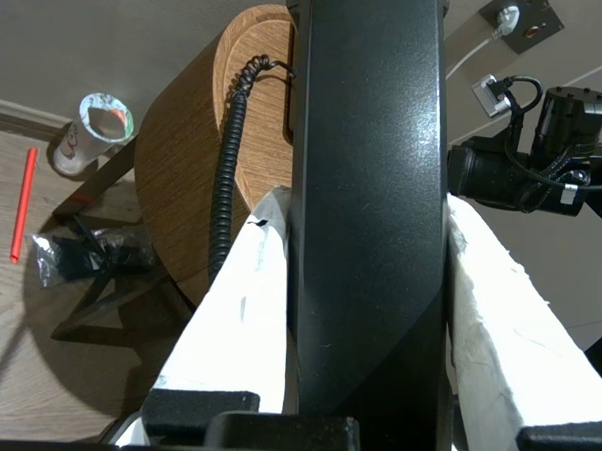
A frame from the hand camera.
**Depth reading at the red straw located at (22, 203)? I need it in meters. Digits only.**
0.860

**Who's farther from the camera here, the cup located at (87, 130) or the surface at (217, 54)?**
cup located at (87, 130)

**Estimate the distance from the camera to the surface at (350, 151). I need it in meters. Digits only.**
0.098

**At what distance from the camera does the surface at (575, 287) appear? I need it in meters. Digits only.**
0.921

**Give the depth of the surface at (207, 119) relative to the camera. I need it in meters. Digits only.**
0.414

**Give me the range from the camera to the surface at (62, 289). I need it in meters. Digits only.**
0.867

